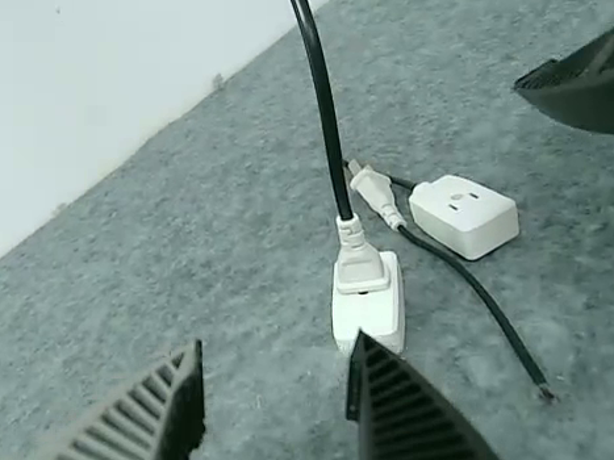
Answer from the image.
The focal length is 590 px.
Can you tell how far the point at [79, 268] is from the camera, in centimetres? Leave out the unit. 39.8
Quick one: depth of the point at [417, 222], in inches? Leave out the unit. 12.4
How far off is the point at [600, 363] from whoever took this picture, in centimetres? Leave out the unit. 22.7
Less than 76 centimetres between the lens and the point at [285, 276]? yes
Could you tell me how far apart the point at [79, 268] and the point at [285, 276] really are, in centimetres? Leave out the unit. 16.4
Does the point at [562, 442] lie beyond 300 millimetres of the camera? no
